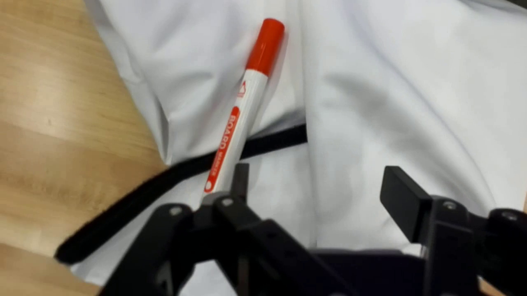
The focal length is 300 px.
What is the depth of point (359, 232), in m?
0.204
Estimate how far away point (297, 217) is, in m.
0.217
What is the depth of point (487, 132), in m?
0.212
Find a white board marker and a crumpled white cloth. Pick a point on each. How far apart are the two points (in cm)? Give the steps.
White board marker: at (238, 119), depth ≈ 20.5 cm
Crumpled white cloth: at (349, 102), depth ≈ 19.4 cm
Difference in the image plane ≈ 7.3 cm
Depth difference = 20.5 − 19.4 = 1.1 cm
Distance = √(difference in the image plane² + depth difference²) = √(7.3² + 1.1²) = 7.4 cm
